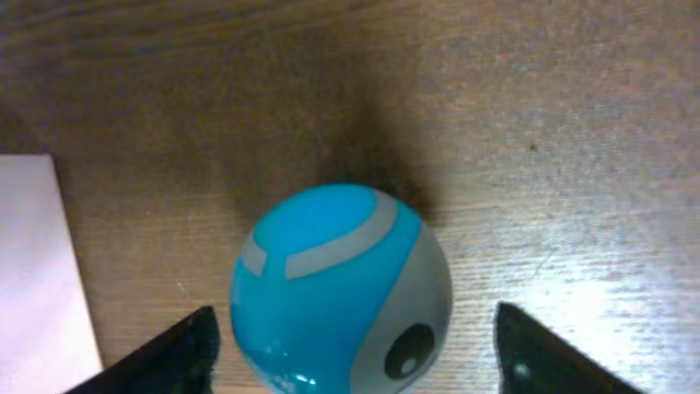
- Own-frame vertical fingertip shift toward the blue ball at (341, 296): up
